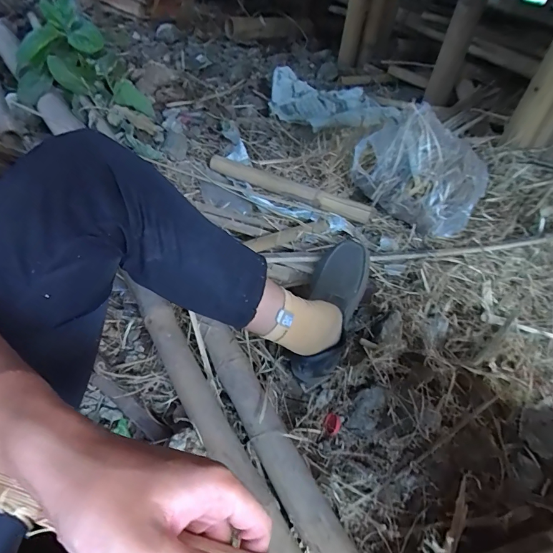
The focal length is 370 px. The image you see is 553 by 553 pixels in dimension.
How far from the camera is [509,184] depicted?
949 mm

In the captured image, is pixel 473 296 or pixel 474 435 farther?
pixel 473 296

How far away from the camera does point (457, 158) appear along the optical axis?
2.690ft

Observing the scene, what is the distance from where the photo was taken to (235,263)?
0.513m

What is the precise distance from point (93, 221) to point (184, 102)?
103.3cm

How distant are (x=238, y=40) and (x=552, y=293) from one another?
65.27 inches

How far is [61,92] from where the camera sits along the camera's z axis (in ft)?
3.297

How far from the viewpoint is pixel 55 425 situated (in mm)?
196

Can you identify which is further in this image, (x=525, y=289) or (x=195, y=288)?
(x=525, y=289)

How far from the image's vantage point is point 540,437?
1.876 ft

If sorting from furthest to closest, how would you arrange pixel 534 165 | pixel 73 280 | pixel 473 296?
1. pixel 534 165
2. pixel 473 296
3. pixel 73 280

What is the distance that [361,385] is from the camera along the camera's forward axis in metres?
0.636

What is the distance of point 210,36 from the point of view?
174.6 centimetres

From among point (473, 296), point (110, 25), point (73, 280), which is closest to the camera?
point (73, 280)

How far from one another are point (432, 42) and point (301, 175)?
1.225 metres

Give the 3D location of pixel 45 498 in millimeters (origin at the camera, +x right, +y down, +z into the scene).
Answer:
(-112, 107, 177)

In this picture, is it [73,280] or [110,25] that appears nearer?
[73,280]

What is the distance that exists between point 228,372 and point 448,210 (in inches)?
22.88

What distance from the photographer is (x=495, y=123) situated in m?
1.260

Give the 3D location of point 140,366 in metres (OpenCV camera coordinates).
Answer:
(-0.223, 0.148, 0.601)

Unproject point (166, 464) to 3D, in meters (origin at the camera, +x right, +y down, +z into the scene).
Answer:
(-0.059, 0.101, 0.198)

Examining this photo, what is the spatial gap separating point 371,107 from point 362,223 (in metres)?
0.615

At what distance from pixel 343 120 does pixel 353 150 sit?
0.409m
